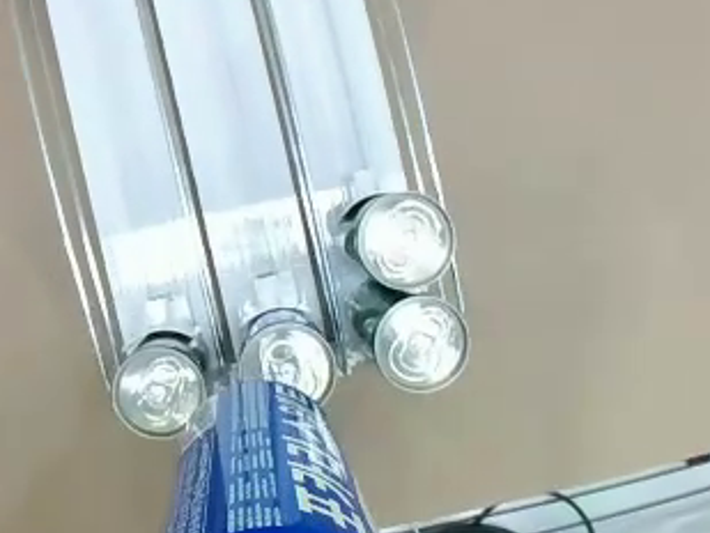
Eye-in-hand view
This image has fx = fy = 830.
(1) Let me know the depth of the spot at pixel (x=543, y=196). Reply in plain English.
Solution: 23.4 in, roughly.
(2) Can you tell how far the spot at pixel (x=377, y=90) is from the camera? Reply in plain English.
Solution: Maybe 22.4 in.
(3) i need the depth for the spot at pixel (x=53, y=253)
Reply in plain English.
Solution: Around 21.8 in.
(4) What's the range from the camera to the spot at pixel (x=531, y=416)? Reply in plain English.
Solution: 23.8 in, roughly.
